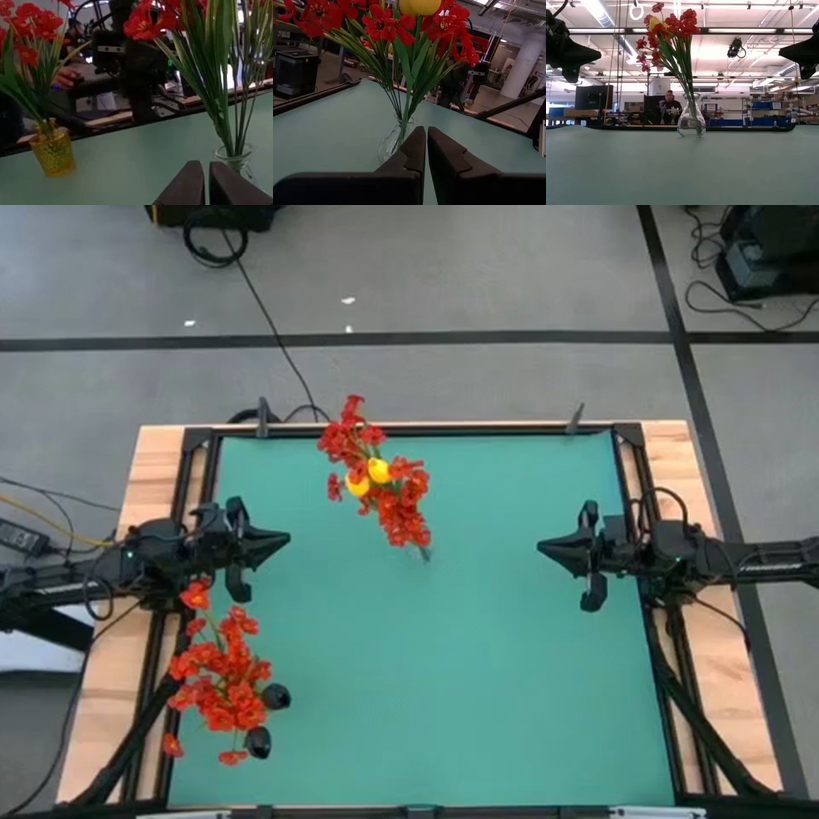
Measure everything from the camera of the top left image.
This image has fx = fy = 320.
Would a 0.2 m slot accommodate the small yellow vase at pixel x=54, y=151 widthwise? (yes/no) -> Yes
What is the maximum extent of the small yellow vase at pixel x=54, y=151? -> 0.104 m
